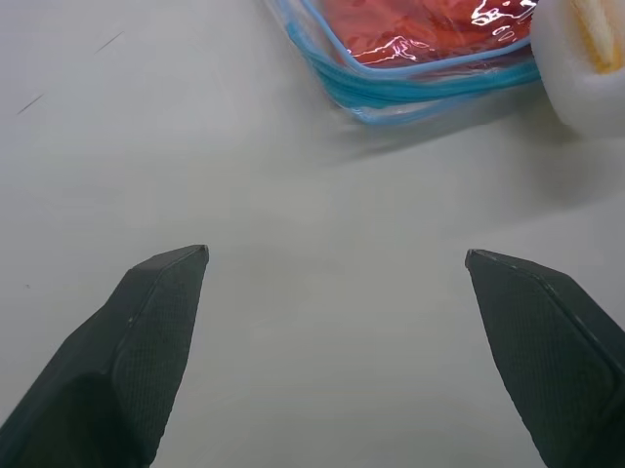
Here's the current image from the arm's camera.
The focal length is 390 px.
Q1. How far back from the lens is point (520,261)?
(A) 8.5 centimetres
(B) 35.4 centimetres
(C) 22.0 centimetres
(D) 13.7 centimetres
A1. A

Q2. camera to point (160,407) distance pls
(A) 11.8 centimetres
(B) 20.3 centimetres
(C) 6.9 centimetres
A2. C

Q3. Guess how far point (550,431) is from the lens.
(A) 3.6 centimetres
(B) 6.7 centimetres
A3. B

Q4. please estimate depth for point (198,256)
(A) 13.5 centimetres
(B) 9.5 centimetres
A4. B

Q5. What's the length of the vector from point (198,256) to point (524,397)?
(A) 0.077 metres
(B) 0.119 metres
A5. A

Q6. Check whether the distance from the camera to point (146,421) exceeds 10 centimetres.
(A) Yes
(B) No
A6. B

